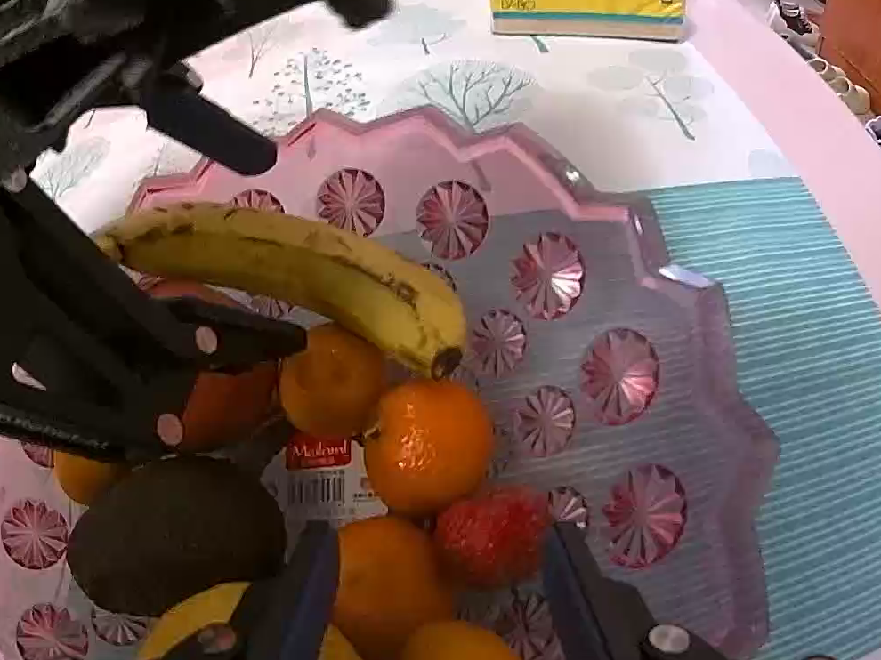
Input: Which way does the avocado travel if it's shoved inward, toward the photo's middle, right or left?
Options: left | right
Output: right
Input: Which way should the wrist shift in the image, right or left, to go from hovering above the strawberry at (492, 524) to hovering above the spotted banana?
Options: left | right
Output: left
Input: Suppose the avocado was accidentally set down in the strawberry at (492, 524)'s spot. To return it, should it go right or left in this view?
Options: right | left
Output: left
